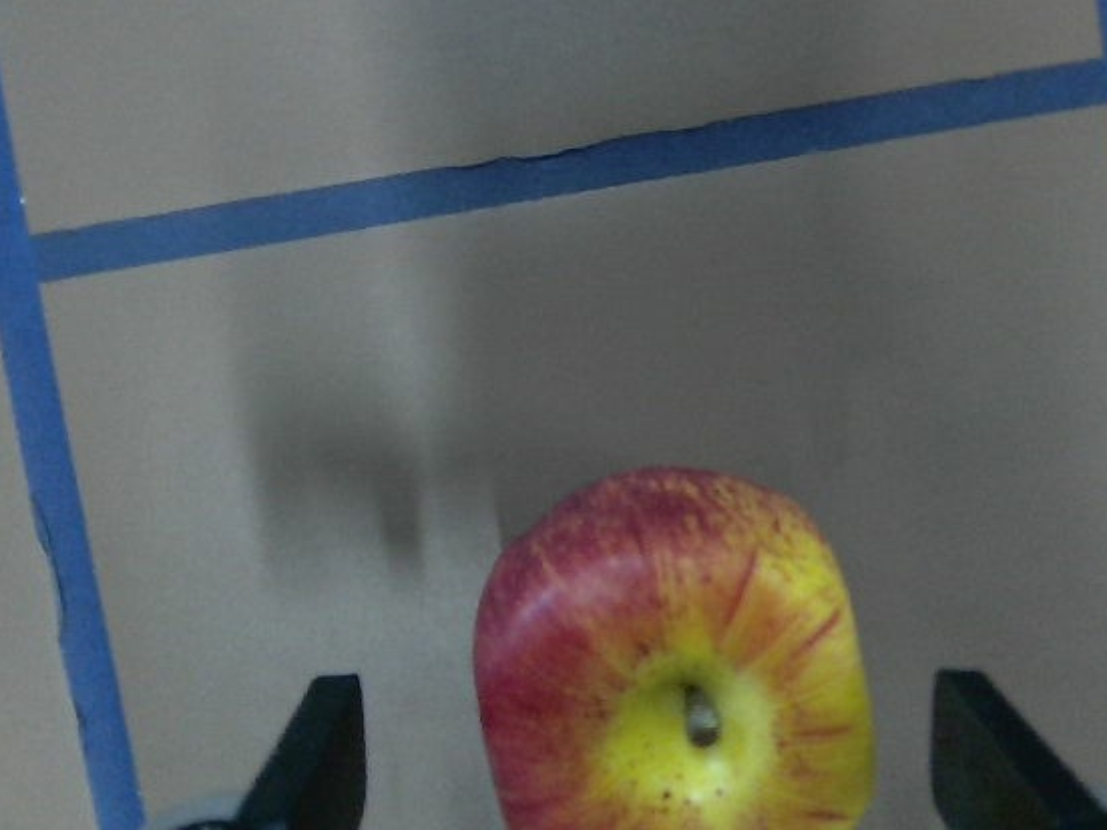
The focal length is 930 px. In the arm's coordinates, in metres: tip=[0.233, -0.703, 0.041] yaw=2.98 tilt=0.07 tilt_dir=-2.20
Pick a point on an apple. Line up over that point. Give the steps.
Apple: pixel (670, 674)
Going straight down, the gripper lands at: (651, 684)
Error right in the image ≈ 0.002 m
Error up in the image ≈ 0.008 m
Image right, in the arm's axes = (cos(yaw), sin(yaw)) = (cos(2.98), sin(2.98)) = (-0.987, 0.161)
Image up, in the arm's axes = (-sin(yaw), cos(yaw)) = (-0.161, -0.987)
Move = error right × image right + error up × image up = 0.002 × (-0.987, 0.161) + 0.008 × (-0.161, -0.987) = (-0.003, -0.008) m
Target = tip + move = (0.233, -0.703) + (-0.003, -0.008) = (0.230, -0.711) m
Distance to move = √((-0.003)² + (-0.008)²) = 0.009 m
Lined up before the move (within 0.02 m)? 0.009 < 0.02, so yes
